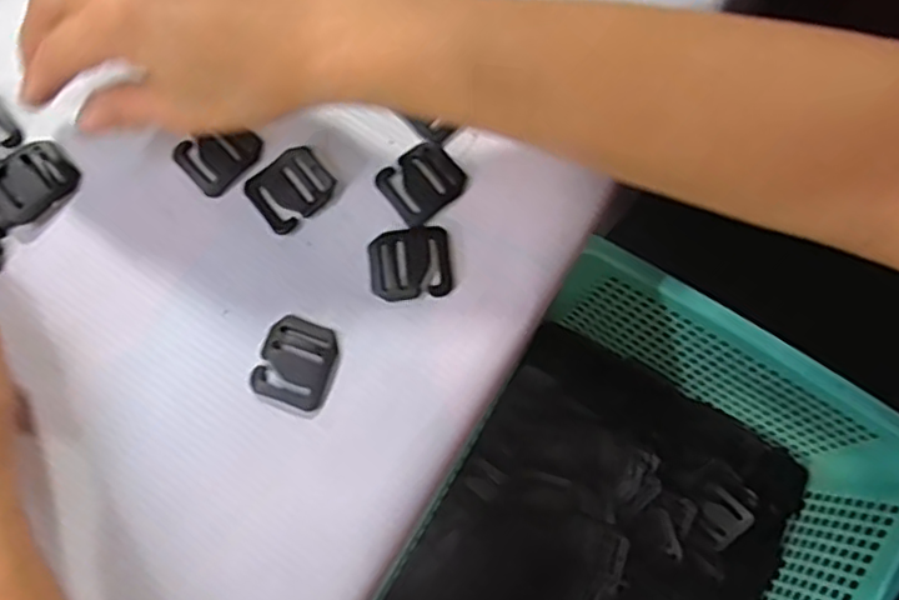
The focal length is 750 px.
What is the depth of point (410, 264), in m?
0.316
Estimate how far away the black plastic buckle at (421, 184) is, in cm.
32.6
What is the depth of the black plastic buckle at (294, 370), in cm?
30.9
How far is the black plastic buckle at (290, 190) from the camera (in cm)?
32.7
